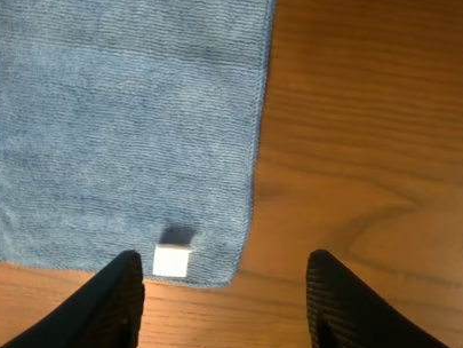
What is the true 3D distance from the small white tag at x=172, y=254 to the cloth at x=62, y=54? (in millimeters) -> 134 mm.
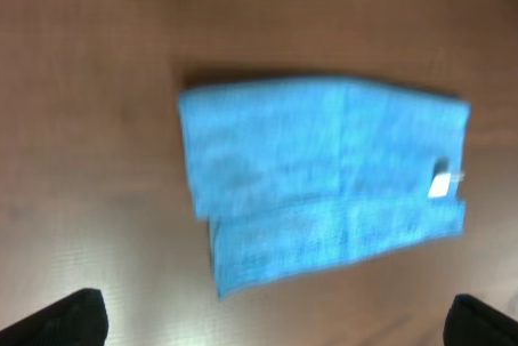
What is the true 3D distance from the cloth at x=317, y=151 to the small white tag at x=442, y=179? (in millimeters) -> 147 mm.
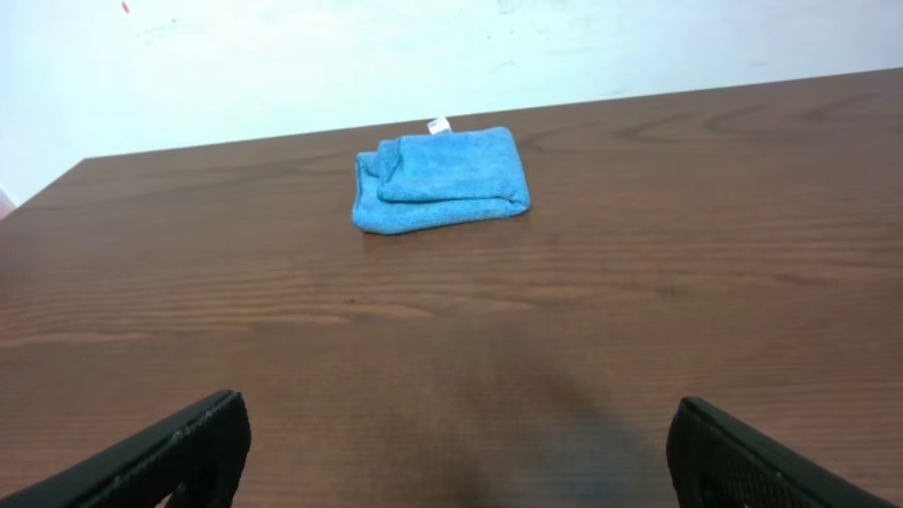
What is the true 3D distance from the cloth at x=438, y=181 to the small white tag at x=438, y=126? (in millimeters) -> 104 mm.
